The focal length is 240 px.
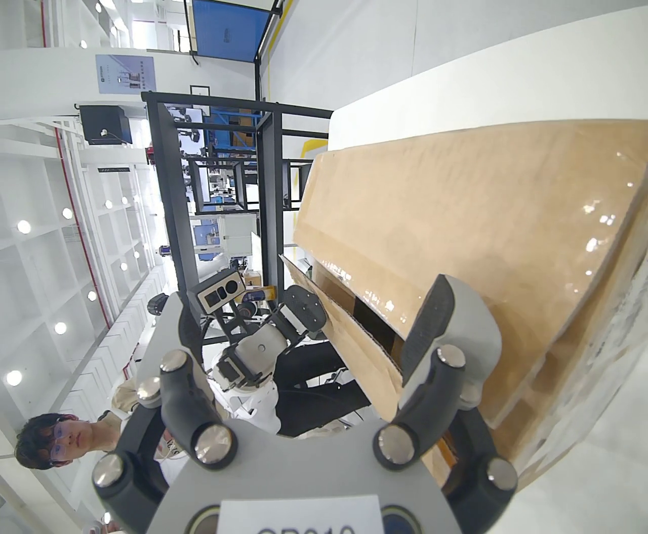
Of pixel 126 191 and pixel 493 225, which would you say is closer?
pixel 493 225

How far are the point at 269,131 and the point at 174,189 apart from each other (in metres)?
0.35

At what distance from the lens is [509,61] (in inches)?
8.88

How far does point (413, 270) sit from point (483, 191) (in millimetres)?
56

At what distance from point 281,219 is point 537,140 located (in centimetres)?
76.6

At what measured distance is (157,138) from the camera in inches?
24.56

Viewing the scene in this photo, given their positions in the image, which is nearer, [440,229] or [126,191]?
[440,229]

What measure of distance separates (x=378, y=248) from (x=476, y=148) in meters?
0.09

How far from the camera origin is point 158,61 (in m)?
2.53

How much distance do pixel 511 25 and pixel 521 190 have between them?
1102 millimetres

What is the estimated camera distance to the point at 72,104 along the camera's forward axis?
2479 millimetres

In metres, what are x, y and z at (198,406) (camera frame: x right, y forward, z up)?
(-0.032, 0.067, -0.038)

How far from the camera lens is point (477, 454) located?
67 millimetres

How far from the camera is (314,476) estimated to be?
0.05 metres

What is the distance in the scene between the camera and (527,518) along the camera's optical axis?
252 mm

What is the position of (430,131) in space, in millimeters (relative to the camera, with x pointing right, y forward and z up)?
(166, 341, 199)

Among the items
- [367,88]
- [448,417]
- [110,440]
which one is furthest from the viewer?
[367,88]

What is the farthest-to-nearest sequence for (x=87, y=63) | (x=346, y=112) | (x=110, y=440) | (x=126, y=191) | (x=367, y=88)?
1. (x=126, y=191)
2. (x=87, y=63)
3. (x=367, y=88)
4. (x=110, y=440)
5. (x=346, y=112)

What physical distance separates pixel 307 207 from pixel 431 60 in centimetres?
113.8

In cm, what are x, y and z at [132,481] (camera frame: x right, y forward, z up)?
(-4.5, 5.7, -5.2)

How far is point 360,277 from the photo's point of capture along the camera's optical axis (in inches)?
7.90

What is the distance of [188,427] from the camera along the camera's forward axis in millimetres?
62

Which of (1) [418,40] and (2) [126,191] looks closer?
(1) [418,40]
